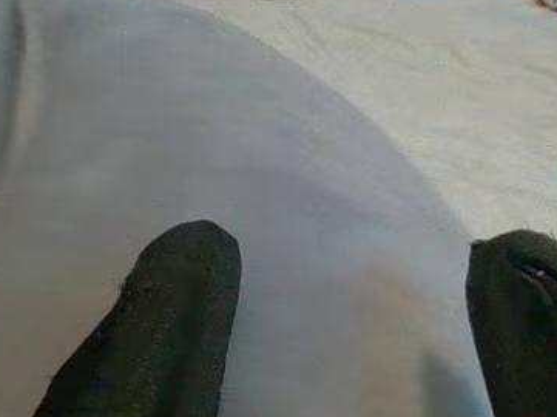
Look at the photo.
[request] Guess how far point (121,44) is from the lens. In mm, please. Roughly is fine. Answer in a sentence.
[reply] Point (121,44) appears at a camera distance of 269mm.
[request] Estimate the camera's range to point (550,318). In mm, please. Roughly is fine. Answer in a sentence.
[reply] Measured from the camera, point (550,318) is 74mm away.
[request] From the camera, how far is point (483,346) in mm? Roughly is fine. Answer in a sentence.
[reply] Measured from the camera, point (483,346) is 89mm away.
[request] Where along the depth axis is point (506,269), counting from the camera in mm? Roughly is fine. Answer in a sentence.
[reply] The range from the camera to point (506,269) is 86mm.
[request] From where this photo was taken, how far away is point (354,300) in mm? Roughly is fine. Answer in a sentence.
[reply] Along the camera's viewing axis, point (354,300) is 131mm out.
[request] From the camera, how far is point (338,281) in mm? Roughly is fine. Answer in a sentence.
[reply] In camera coordinates, point (338,281) has a depth of 135mm.
[request] Please report the distance between the lens and point (425,339). In mm, please. Roughly is fine. Answer in a sentence.
[reply] Relative to the camera, point (425,339) sits at a depth of 121mm.
[request] How far would I have to move to get from point (483,346) to point (425,339) in a straight line in mm? Roughly is fine. Answer in a sentence.
[reply] Going straight from point (483,346) to point (425,339) covers 33mm.
